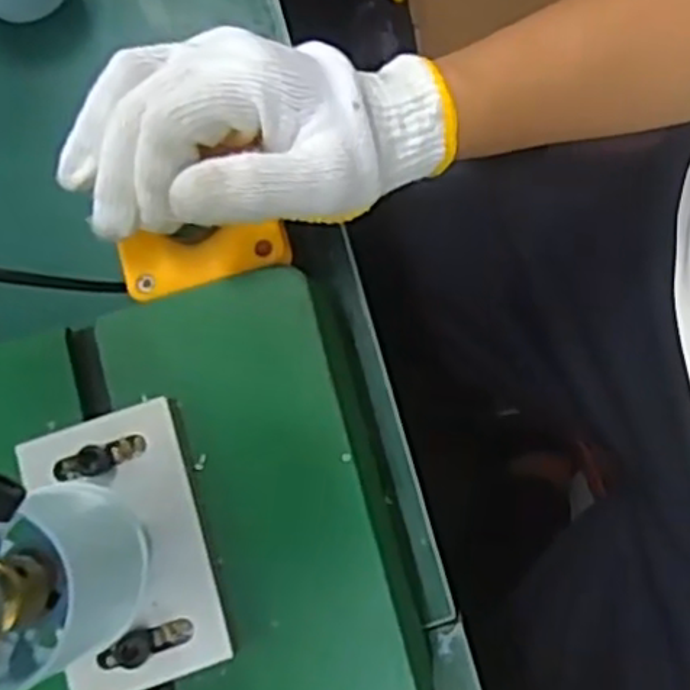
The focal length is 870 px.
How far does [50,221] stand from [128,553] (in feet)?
0.766

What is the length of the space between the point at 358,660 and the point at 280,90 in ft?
0.720

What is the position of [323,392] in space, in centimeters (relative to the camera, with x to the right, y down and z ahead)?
(-0.7, 1.7, 35.5)

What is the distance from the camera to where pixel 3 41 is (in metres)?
0.468

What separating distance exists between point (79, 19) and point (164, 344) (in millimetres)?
210

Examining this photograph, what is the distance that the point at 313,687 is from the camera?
34.8cm

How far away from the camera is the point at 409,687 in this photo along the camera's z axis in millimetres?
346

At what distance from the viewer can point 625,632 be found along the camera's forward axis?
0.547 m

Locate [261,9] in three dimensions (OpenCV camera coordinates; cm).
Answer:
(-4.3, -17.6, 44.5)

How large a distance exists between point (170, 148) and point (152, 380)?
0.092 meters

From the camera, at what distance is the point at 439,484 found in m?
0.924

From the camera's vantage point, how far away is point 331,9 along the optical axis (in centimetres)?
112.9

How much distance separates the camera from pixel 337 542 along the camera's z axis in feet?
1.152

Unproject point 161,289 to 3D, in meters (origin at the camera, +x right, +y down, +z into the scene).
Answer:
(-0.075, -0.025, 0.378)

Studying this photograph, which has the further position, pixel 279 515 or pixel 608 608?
pixel 608 608

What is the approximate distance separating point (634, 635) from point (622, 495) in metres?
0.084

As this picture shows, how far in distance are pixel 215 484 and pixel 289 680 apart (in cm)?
7.7

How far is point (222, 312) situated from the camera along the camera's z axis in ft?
1.178

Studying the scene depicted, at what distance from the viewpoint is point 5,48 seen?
18.44 inches
